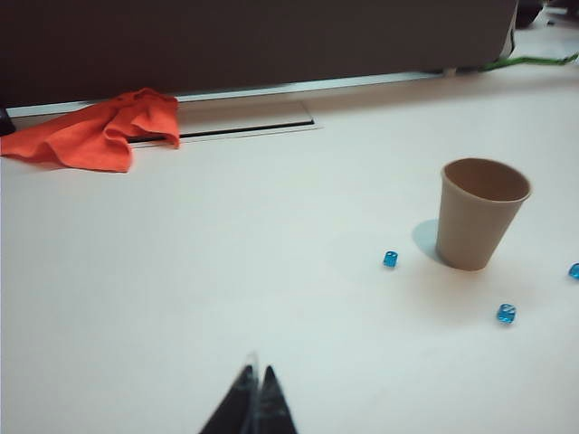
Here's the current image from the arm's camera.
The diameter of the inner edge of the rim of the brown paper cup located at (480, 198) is 7cm.
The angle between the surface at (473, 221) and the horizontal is 82 deg.
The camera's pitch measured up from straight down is 51 deg.
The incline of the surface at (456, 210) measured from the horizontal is 83 deg.
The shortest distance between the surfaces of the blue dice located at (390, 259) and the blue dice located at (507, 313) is 10cm.
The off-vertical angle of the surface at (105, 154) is 80 deg.
